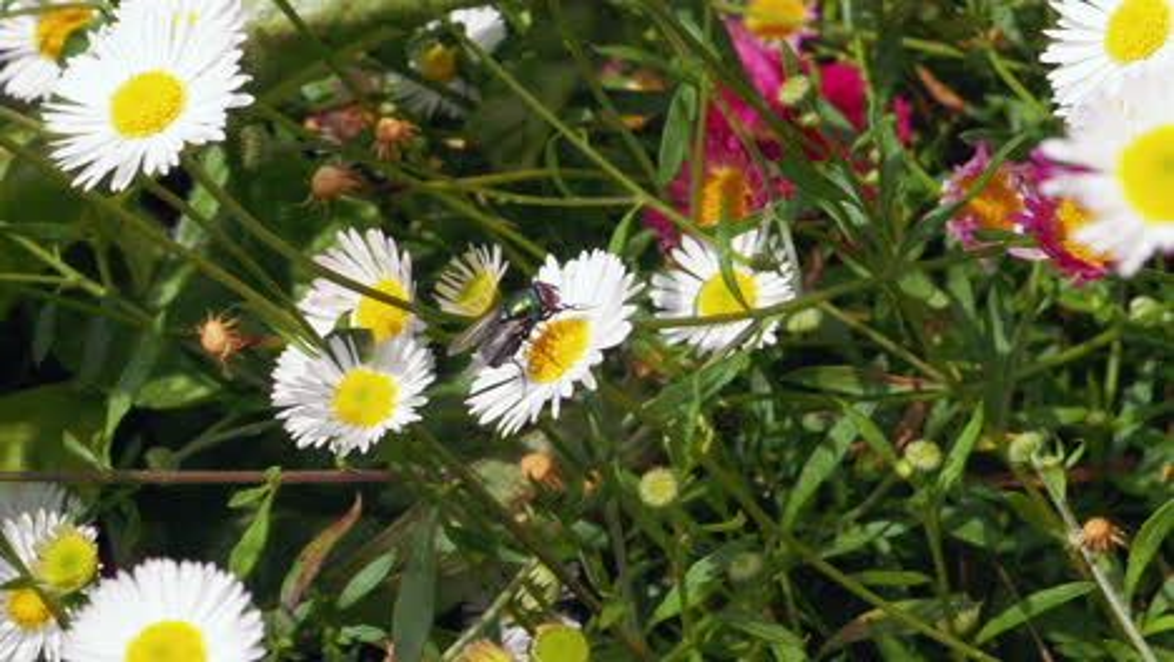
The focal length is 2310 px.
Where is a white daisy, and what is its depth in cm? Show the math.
Position in the image: (560, 342)
Opposite edges: (490, 422), (623, 264)
Size in the image = sqrt((623 - 490)^2 + (422 - 264)^2) = 207 px
True size: about 1.6 cm
Depth = focal length * true size / size in the image = 2310 * 1.6 / 207 = 17.9 cm
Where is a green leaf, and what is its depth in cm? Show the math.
Position in the image: (1032, 608)
Opposite edges: (974, 638), (1092, 583)
Size in the image = sqrt((1092 - 974)^2 + (638 - 583)^2) = 130 px
True size: about 1.1 cm
Depth = focal length * true size / size in the image = 2310 * 1.1 / 130 = 19.5 cm
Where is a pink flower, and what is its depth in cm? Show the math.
Position in the image: (1059, 226)
Opposite edges: (1032, 154), (1087, 282)
Size in the image = sqrt((1087 - 1032)^2 + (282 - 154)^2) = 139 px
True size: about 1.1 cm
Depth = focal length * true size / size in the image = 2310 * 1.1 / 139 = 18.3 cm
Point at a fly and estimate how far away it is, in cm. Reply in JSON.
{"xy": [507, 324], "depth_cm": 17.8}
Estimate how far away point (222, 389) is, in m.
0.23
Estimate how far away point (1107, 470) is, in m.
0.21
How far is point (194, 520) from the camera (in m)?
0.23
